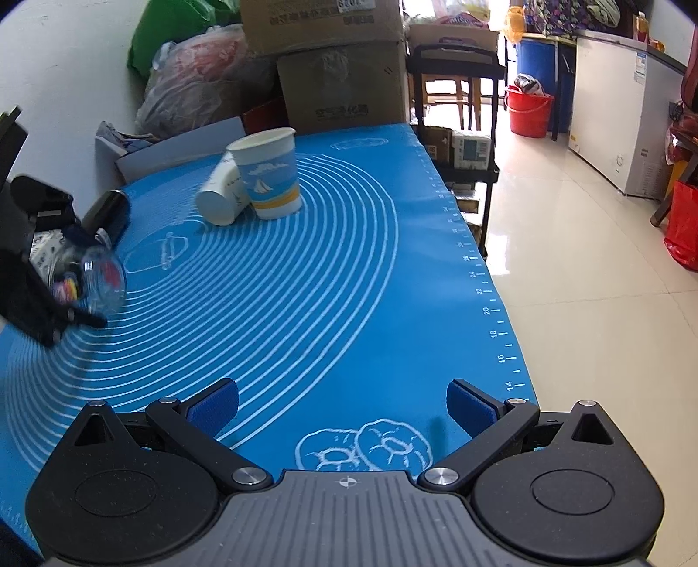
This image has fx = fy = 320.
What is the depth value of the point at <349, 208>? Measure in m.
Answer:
0.328
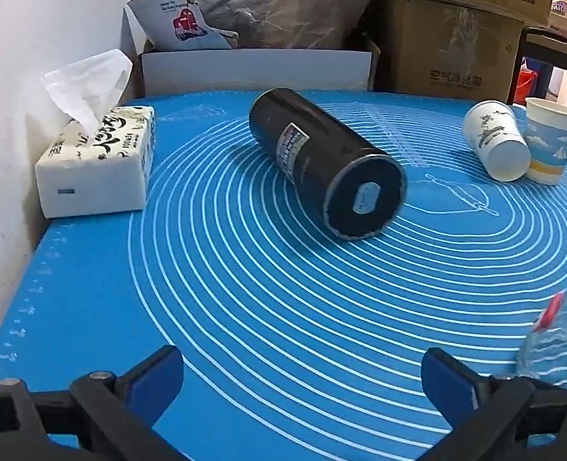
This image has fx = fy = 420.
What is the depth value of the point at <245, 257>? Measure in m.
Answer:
0.285
